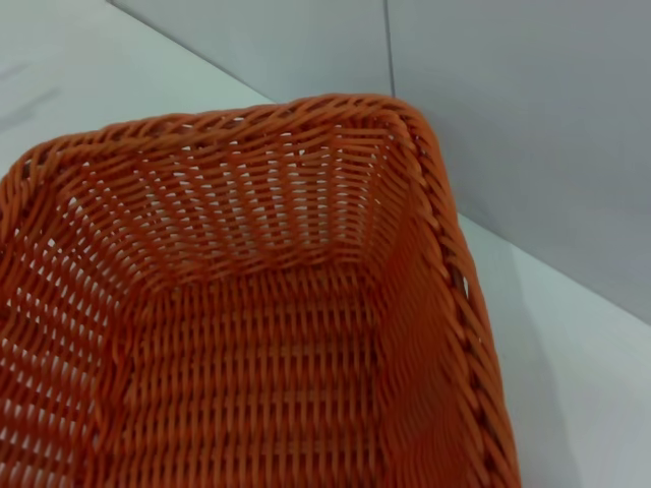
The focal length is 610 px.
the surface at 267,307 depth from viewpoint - 14 inches
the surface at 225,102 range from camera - 19 inches
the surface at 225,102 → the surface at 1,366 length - 11 inches
